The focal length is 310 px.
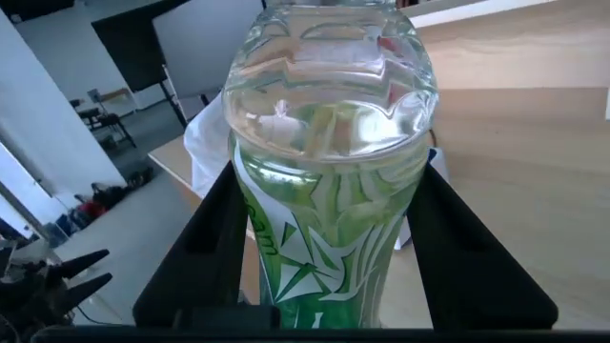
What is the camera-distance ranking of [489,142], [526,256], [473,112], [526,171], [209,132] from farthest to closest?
[209,132] > [473,112] > [489,142] > [526,171] > [526,256]

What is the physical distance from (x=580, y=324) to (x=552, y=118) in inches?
12.66

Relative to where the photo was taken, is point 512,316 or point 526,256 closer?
point 512,316

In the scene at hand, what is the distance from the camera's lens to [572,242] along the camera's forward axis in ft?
0.96

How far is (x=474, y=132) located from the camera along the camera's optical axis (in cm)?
50.4

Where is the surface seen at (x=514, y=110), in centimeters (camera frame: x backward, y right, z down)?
(-50.8, 33.7, -9.5)

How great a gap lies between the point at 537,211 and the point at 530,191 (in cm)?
3.2

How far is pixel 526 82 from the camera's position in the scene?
0.57 meters

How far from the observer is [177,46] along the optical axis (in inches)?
47.69

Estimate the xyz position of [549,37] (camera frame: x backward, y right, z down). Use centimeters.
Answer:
(-50.6, 39.2, -21.2)

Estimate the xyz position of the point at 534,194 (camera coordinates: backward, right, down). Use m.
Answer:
(-0.356, 0.259, 0.028)

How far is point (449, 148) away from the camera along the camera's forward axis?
0.49 m

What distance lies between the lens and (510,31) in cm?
54.5

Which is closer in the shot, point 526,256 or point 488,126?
point 526,256

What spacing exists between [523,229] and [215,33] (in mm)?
1018

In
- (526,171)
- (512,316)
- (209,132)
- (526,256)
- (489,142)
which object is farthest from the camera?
(209,132)

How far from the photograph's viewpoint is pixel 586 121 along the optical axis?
0.42 metres

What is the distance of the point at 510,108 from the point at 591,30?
0.14m

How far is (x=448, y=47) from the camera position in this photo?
2.121 ft

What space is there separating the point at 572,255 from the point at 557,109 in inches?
11.14

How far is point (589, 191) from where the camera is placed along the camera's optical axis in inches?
13.04

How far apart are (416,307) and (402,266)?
0.05m

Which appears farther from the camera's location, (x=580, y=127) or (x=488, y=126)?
(x=488, y=126)
